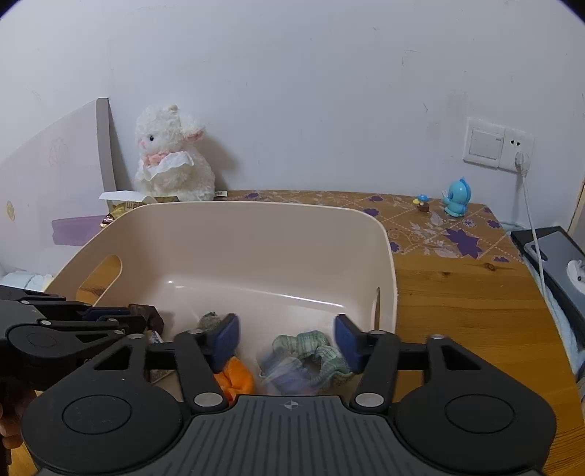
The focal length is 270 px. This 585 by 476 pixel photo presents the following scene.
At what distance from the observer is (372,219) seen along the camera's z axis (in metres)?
0.225

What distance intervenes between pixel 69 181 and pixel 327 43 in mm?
715

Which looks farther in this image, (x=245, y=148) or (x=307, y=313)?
(x=245, y=148)

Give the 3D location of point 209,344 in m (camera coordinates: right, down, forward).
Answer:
(-0.030, 0.032, 0.093)

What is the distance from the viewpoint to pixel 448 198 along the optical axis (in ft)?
1.443

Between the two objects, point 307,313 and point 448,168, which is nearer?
point 307,313

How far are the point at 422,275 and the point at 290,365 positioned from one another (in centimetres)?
21.6

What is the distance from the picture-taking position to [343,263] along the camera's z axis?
0.895ft

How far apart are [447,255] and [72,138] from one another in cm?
86.5

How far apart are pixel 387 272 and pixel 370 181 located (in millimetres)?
383

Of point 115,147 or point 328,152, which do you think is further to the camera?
point 115,147

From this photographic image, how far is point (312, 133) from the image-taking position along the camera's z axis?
0.480m

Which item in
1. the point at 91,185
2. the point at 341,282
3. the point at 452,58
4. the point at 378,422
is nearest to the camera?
the point at 378,422

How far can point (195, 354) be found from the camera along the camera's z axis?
0.079 m

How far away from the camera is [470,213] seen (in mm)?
448

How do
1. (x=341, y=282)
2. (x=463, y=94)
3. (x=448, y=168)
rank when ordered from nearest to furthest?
(x=341, y=282) < (x=463, y=94) < (x=448, y=168)

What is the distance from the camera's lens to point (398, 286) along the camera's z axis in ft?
1.057

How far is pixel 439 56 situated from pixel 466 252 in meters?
0.347

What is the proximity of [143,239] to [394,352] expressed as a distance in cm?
32.1

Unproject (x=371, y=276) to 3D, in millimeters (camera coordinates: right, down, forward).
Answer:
(71, 18, 237)

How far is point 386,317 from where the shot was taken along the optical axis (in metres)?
0.154

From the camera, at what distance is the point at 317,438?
4.5 centimetres

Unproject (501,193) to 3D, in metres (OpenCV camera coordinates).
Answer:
(0.456, -0.138, 0.456)
